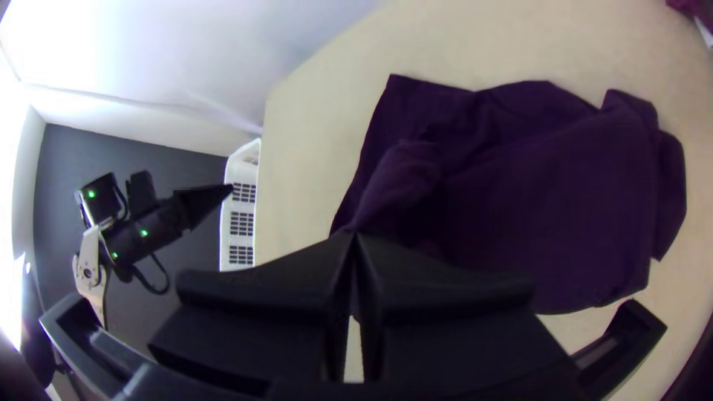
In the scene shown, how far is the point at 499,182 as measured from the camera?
213 millimetres

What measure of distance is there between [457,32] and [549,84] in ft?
0.488

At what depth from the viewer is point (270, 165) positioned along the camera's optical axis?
62.8 cm

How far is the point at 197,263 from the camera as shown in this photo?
1.241 meters

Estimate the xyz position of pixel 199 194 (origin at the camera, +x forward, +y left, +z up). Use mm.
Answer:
(277, 198, -31)

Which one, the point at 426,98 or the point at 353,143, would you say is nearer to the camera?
the point at 426,98

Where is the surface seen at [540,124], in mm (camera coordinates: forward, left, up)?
(191, -172, 43)

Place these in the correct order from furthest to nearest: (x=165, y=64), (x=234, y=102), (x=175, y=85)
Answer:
(x=234, y=102), (x=175, y=85), (x=165, y=64)

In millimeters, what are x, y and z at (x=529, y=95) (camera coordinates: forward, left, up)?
(197, -166, 72)

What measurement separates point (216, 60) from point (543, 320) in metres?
0.884

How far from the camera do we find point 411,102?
1.010ft

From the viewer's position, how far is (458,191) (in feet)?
0.795

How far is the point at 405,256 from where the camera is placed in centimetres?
6.6

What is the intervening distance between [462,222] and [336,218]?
209mm

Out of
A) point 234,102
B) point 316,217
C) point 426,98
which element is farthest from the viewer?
point 234,102

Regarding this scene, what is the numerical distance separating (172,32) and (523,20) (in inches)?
29.24

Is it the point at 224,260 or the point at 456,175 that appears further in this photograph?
the point at 224,260

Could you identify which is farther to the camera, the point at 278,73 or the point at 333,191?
the point at 278,73

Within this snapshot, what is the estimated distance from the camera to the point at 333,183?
421mm

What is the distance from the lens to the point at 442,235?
239 mm

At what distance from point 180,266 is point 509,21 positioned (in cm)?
171.0

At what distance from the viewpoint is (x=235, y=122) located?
105.1 cm

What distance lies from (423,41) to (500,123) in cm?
17.7
